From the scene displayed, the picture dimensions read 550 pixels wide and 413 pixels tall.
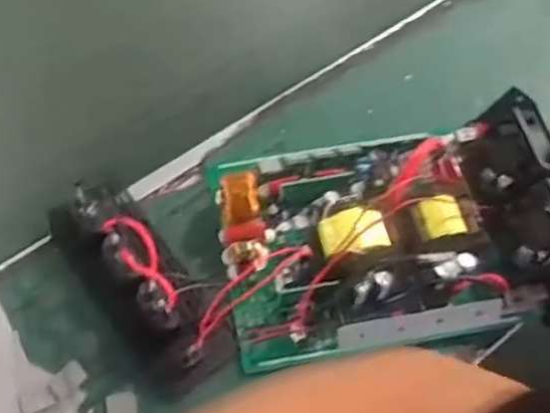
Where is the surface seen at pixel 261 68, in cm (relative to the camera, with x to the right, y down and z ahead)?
(-2.2, -23.3, 115.2)

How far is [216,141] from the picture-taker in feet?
2.036

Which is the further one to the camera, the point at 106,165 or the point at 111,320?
the point at 106,165

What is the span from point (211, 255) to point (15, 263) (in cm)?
15.7

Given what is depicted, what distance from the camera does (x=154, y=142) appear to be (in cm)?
122.4

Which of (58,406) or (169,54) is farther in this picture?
(169,54)

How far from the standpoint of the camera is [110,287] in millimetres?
526

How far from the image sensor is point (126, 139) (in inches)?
48.14

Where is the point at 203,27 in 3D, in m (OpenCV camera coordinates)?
(-0.124, -0.310, 1.170)

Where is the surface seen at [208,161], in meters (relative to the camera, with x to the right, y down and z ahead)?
(-0.060, -0.041, 0.616)

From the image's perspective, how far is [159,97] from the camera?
120.4 cm

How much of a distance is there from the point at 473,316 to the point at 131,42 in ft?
2.808

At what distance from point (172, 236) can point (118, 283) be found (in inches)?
2.71

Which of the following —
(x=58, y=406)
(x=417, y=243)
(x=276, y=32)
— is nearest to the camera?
(x=58, y=406)

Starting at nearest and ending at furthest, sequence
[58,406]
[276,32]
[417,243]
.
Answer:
[58,406]
[417,243]
[276,32]

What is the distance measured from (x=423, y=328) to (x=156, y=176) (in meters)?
0.257

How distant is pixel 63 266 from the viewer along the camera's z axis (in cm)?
53.9

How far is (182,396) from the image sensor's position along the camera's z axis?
50.7 cm

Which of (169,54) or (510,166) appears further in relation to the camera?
(169,54)

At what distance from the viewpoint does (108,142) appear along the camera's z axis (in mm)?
1209

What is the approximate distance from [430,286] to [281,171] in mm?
156

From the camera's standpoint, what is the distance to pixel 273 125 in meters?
0.636

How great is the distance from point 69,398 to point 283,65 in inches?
29.89
